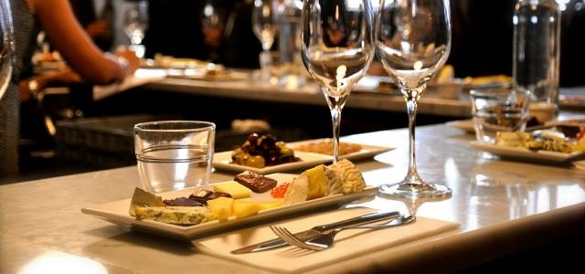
**Q: distance between the knife at pixel [317, 231] and the white rectangular plate at pixel [216, 226] in m? No need to be exact.**
0.1 metres

**What's the span of the appetizer platter at pixel [235, 201] along its longest direction in m? No need to be exact.**
0.3 metres

**Let me know whether the glass of water at pixel [174, 153] exceeds 0.051 metres in width. (Y/N)**
Y

**Report the longest visible dimension of the white rectangular plate at pixel [216, 226]. Measure in m. No need to be exact.**
0.3 metres

